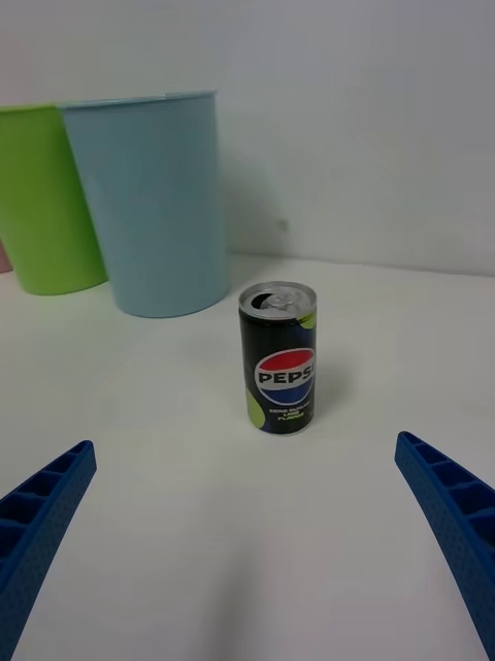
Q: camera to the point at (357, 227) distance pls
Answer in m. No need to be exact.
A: approx. 0.53 m
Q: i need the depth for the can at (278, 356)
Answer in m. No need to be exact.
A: approx. 0.26 m
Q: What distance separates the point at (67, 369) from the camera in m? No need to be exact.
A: approx. 0.39 m
